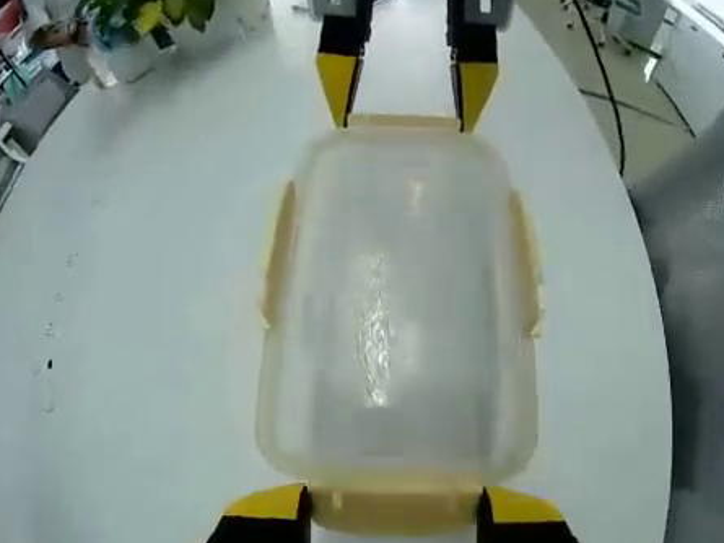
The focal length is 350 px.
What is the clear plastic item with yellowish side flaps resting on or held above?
It is on or just above a white table.

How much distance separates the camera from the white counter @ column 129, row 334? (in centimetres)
Approx. 25.2 centimeters.

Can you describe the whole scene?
Grippers with yellow and black fingers are at two opposite ends of a translucent plastic item with pale yellow flaps, over a white table with a rounded edge. A leafy plant is near the top left, and a floor with dark cables can be seen at the top right.

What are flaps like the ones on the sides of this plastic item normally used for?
Clipping a lid shut

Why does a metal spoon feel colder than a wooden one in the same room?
Metal conducts heat away from your hand faster than wood does.

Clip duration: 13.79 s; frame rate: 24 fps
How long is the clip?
The clip is 13.79 seconds long.

